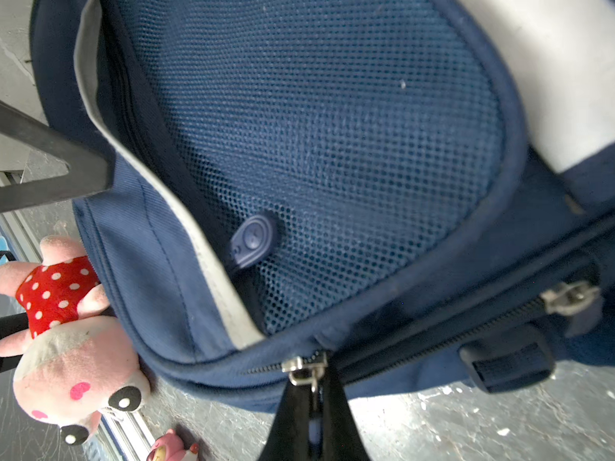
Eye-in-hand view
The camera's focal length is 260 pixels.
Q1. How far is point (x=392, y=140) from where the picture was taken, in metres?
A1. Somewhere near 0.072 m.

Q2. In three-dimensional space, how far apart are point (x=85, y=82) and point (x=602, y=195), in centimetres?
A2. approx 22.3 cm

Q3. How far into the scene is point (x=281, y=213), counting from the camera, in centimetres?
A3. It's about 8.7 cm away.

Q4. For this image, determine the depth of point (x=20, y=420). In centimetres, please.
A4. 45.1 cm, roughly.

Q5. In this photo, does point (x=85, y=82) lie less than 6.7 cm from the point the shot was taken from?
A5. no

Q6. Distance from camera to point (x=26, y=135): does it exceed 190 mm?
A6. no

